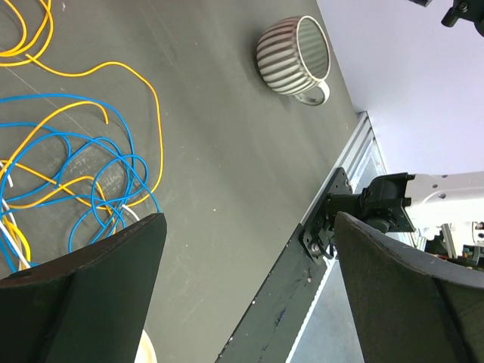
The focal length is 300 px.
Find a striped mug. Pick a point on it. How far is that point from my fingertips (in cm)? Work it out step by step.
Where the fingertips would meet: at (247, 220), depth ≈ 14.9 cm
Striped mug: at (293, 48), depth ≈ 37.0 cm
Forward = object depth - fingertip depth = 37.0 - 14.9 = 22.1 cm
Right of the fingertips ≈ 5.8 cm
Down from the fingertips ≈ -18.7 cm
Distance = √(forward² + right² + down²) = √(22.1² + 5.8² + (-18.7)²) = 29.5 cm
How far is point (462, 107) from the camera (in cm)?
61.1
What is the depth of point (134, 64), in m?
0.29
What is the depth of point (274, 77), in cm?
40.4
